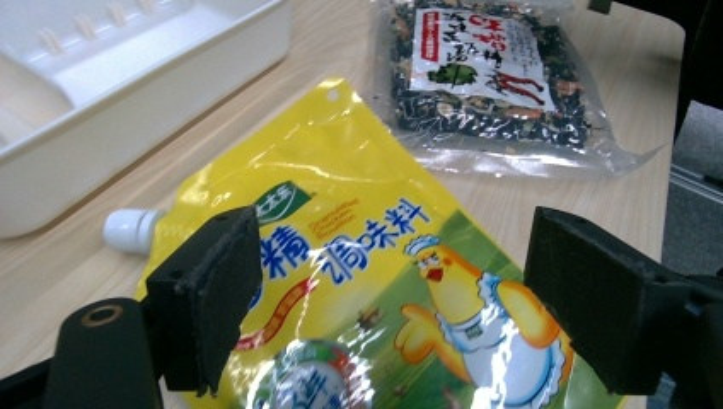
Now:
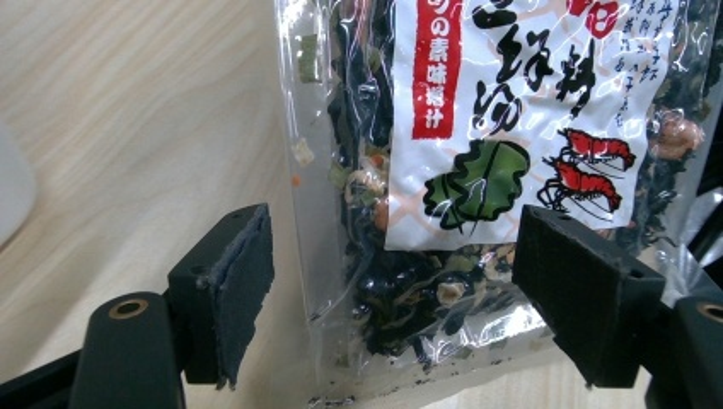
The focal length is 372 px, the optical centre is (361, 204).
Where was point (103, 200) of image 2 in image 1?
[311, 58]
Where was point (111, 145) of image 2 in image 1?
[315, 41]
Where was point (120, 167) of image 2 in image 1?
[318, 49]
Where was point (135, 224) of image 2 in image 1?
[325, 68]
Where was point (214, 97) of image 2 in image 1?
[363, 28]
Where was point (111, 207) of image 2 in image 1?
[315, 61]
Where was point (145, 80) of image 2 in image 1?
[330, 20]
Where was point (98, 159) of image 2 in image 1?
[309, 45]
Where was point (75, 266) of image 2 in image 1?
[300, 77]
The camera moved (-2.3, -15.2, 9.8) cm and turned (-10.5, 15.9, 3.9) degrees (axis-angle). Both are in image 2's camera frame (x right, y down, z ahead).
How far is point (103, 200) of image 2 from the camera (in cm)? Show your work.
Match in image 1: (311, 58)
Lens distortion: small
Corrected for the turn = (311, 58) rotated by (10.5, -15.9, -3.9) degrees = (172, -38)
Shift in y = -38 - 200 = -238 px
Pixels from centre = -38 - 204 = -242 px
Depth = (focal length × move down - pixels from centre × move ahead) / shift = (372 × (-15.2) - (-242) × 9.8) / (-238) = (-5654.4 - (-2371.6)) / (-238) = -3282.8 / (-238) = 13.8 cm
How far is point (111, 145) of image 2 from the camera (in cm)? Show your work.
Match in image 1: (315, 41)
Lens distortion: small
Corrected for the turn = (315, 41) rotated by (10.5, -15.9, -3.9) degrees = (175, -60)
Shift in y = -60 - 145 = -205 px
Pixels from centre = -60 - 204 = -264 px
Depth = (focal length × move down - pixels from centre × move ahead) / shift = (372 × (-15.2) - (-264) × 9.8) / (-205) = (-5654.4 - (-2587.2)) / (-205) = -3067.2 / (-205) = 15.0 cm
